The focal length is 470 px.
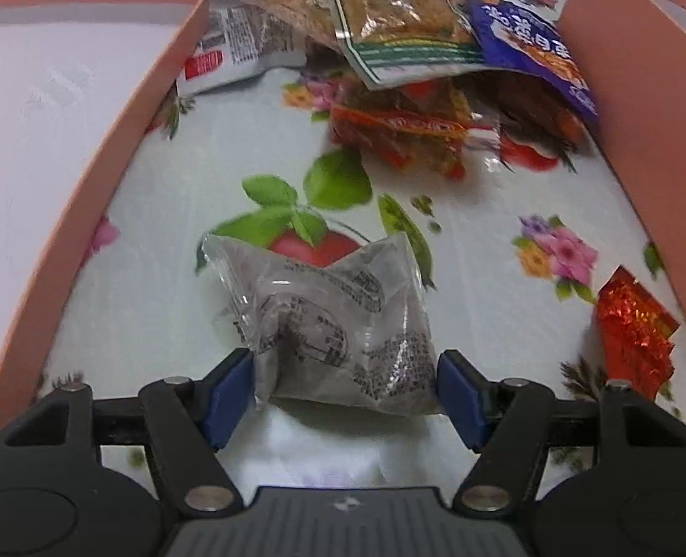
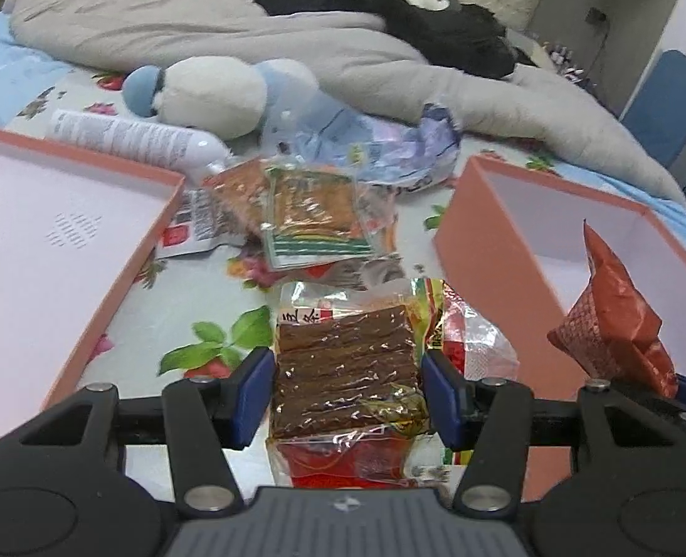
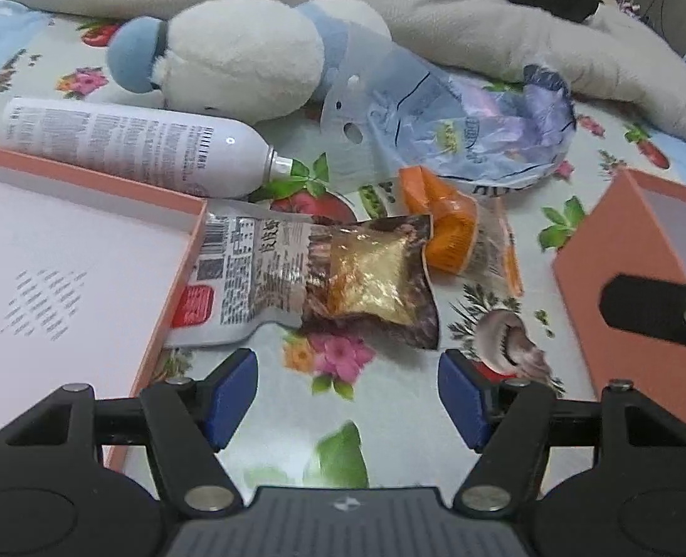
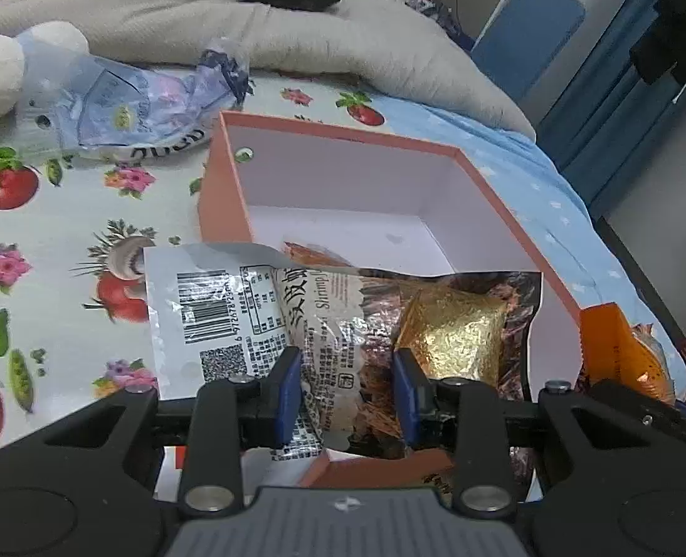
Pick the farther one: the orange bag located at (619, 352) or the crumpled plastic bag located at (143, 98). crumpled plastic bag
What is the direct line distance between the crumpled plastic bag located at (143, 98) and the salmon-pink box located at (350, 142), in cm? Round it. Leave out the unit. 26
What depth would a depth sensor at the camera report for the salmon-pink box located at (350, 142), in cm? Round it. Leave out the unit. 50
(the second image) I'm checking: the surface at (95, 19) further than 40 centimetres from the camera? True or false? true
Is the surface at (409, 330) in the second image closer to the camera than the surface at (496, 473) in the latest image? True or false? false
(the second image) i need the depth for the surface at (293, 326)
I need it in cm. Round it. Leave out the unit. 17
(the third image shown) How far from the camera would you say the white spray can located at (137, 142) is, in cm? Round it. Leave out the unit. 29
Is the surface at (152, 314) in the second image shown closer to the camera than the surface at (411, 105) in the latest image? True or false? true
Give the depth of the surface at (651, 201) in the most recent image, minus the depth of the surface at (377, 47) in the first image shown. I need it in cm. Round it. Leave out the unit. 174
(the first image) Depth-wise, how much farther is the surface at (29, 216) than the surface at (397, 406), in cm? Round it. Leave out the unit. 5
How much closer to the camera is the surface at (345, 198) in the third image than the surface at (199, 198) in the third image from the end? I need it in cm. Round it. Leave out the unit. 11
